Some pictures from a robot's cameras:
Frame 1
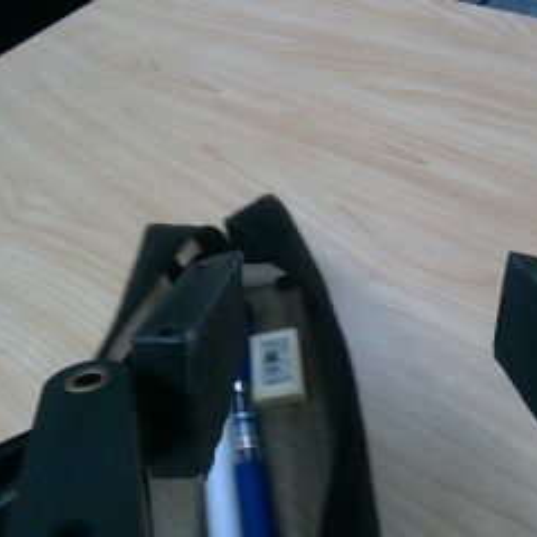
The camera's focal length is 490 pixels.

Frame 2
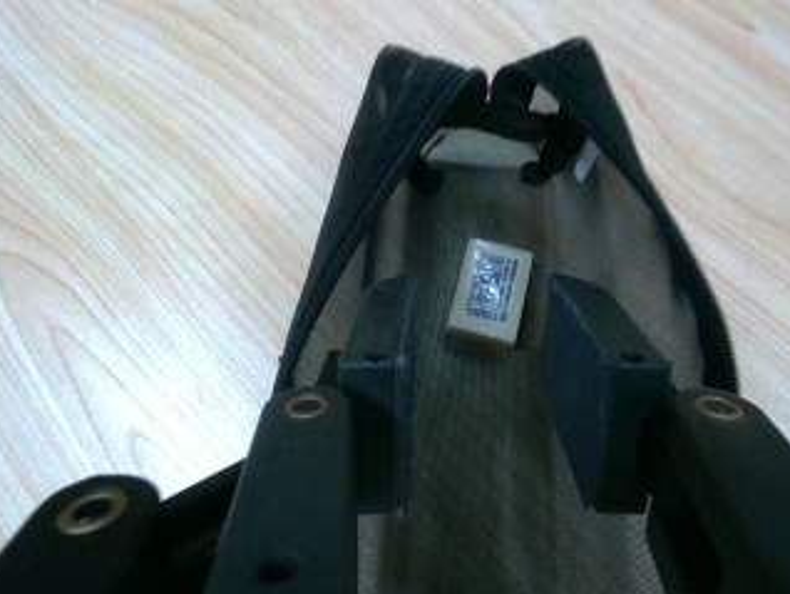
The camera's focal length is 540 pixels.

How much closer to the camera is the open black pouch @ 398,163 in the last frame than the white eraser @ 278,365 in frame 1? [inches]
3.9 in
